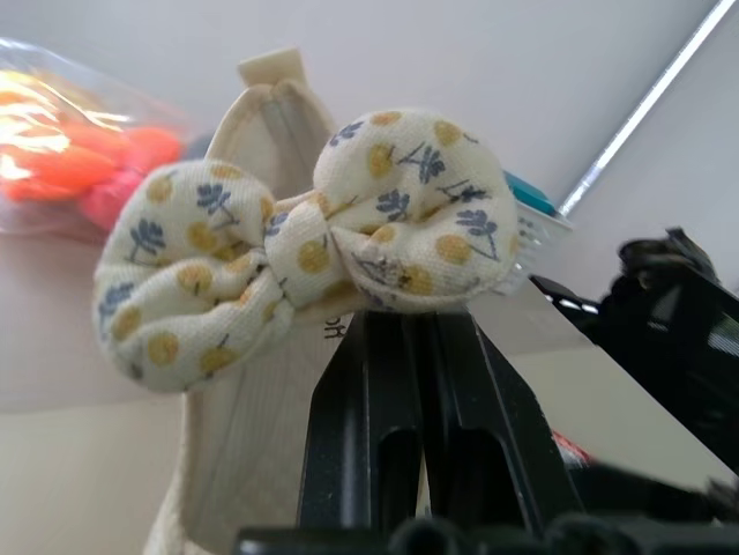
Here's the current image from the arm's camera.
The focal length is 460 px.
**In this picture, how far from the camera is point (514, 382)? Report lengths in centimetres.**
6.5

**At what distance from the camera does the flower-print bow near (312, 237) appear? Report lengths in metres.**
0.068

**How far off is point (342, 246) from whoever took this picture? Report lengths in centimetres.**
6.8

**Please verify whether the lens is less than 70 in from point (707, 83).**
yes

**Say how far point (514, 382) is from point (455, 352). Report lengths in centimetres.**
0.9

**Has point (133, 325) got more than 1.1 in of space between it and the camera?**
yes

